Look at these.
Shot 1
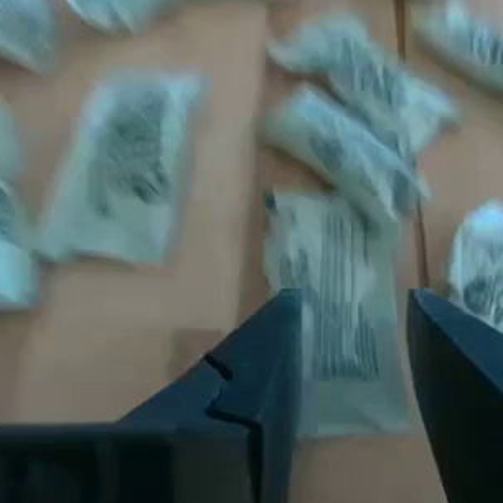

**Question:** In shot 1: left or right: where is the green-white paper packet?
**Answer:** left

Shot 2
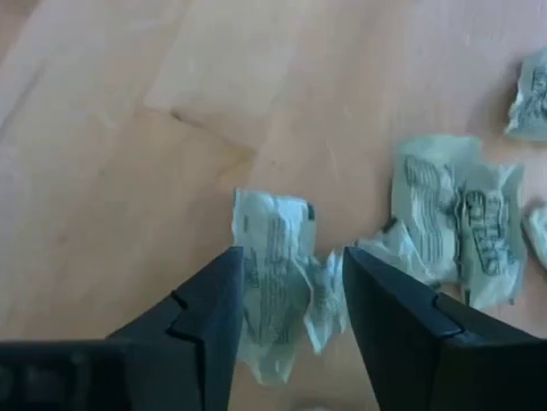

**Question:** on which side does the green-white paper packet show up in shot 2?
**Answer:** right

